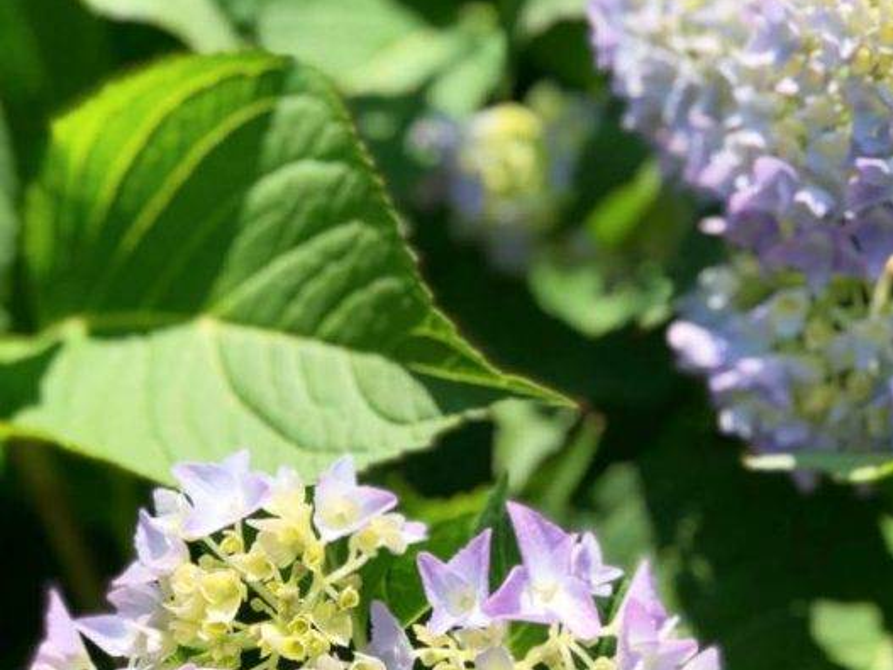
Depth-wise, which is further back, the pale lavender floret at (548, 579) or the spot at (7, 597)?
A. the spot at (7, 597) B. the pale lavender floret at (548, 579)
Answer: A
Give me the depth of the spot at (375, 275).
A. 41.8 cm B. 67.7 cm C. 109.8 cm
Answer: B
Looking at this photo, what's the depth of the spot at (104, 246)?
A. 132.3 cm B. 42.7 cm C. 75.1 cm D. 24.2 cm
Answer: C
